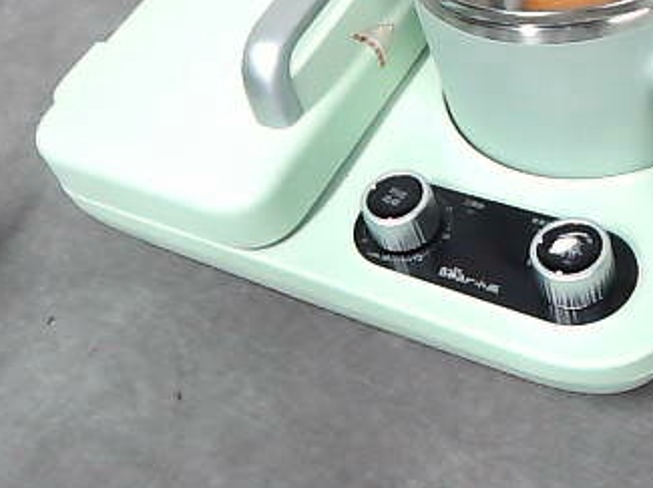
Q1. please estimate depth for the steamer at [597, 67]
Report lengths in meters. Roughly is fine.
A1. 0.35 m

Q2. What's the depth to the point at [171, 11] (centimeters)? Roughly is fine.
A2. 53 cm

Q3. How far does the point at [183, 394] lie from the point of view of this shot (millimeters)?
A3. 474 mm

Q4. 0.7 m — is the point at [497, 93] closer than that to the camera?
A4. Yes

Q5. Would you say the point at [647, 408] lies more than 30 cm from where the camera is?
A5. Yes

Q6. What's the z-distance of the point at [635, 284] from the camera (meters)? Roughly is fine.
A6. 0.36 m

